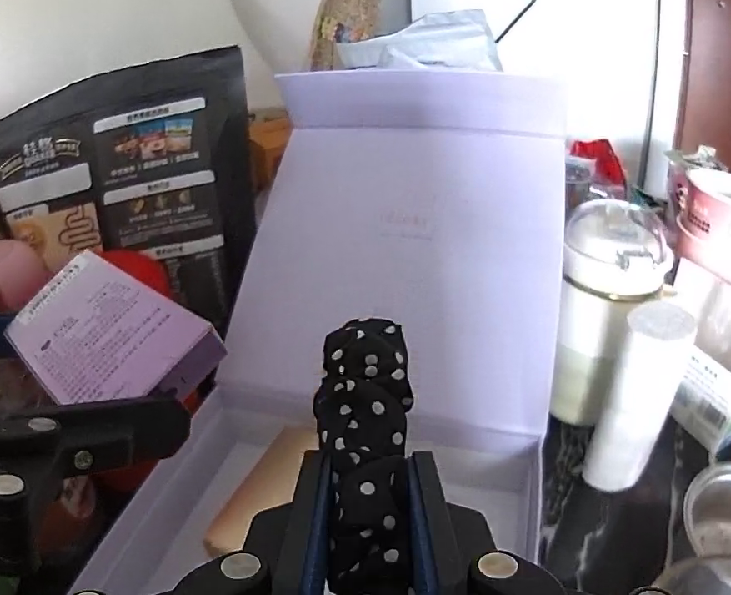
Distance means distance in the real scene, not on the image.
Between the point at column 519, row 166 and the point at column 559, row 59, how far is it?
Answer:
22.8in
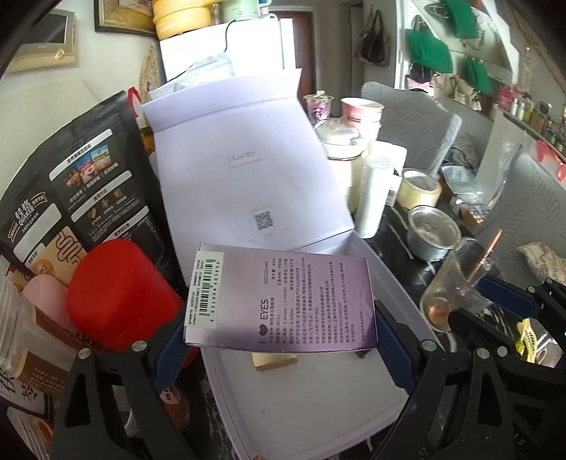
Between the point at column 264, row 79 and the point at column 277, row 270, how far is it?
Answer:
10.8in
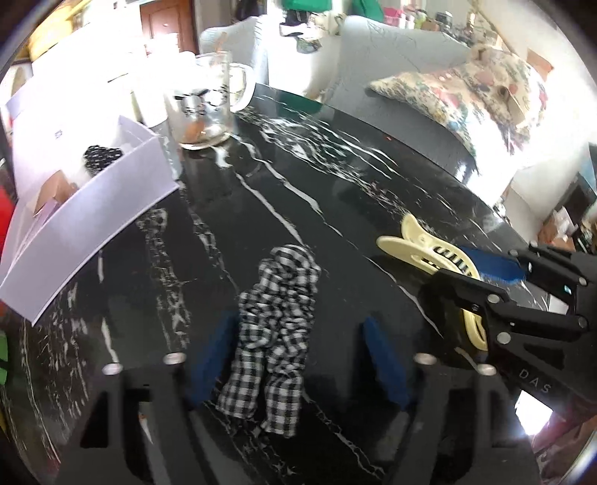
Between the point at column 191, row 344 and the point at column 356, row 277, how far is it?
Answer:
4.2in
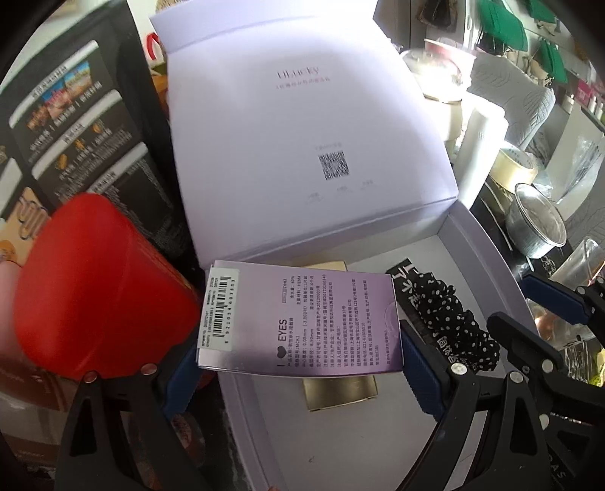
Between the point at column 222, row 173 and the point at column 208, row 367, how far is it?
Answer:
4.9in
